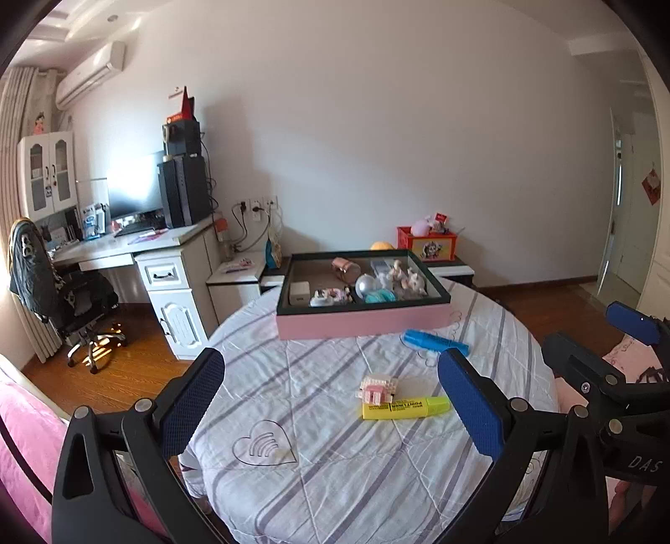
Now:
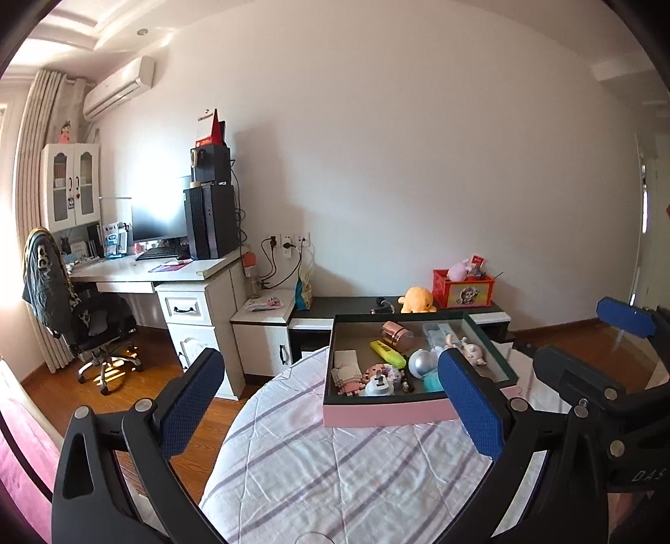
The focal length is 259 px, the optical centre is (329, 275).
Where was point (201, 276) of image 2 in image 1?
[177, 242]
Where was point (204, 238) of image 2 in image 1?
[179, 208]
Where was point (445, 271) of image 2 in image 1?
[408, 228]
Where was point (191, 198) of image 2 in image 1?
[164, 171]
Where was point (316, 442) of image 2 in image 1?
[272, 350]
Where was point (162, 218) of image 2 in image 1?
[137, 195]
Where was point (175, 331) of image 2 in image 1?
[156, 298]
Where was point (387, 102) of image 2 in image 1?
[350, 71]
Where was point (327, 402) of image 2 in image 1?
[279, 313]
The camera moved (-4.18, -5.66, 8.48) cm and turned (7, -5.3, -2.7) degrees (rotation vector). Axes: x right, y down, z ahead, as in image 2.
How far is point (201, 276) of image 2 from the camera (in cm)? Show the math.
In image 1: (177, 242)
Lens distortion: too large to triangulate
Depth by eye ≈ 99.5 cm
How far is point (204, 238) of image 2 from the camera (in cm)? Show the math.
In image 1: (179, 208)
Lens distortion: too large to triangulate
Depth by eye ≈ 116.2 cm
